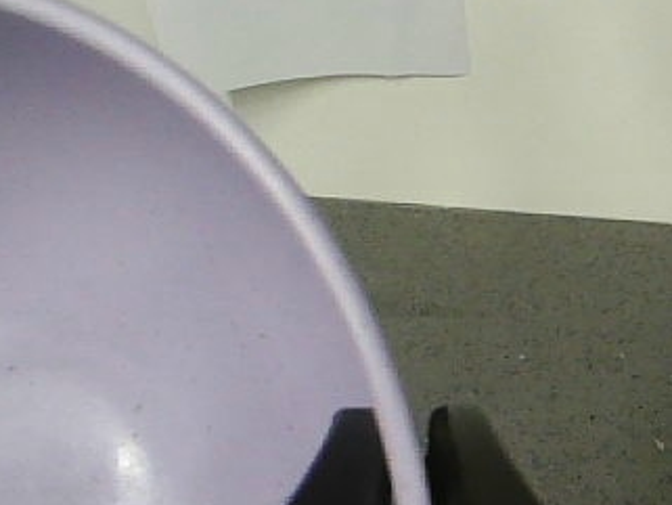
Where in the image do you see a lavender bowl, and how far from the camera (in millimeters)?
column 19, row 386, 171 mm

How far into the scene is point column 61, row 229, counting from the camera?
159 mm.

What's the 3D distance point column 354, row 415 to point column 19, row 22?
62 mm.

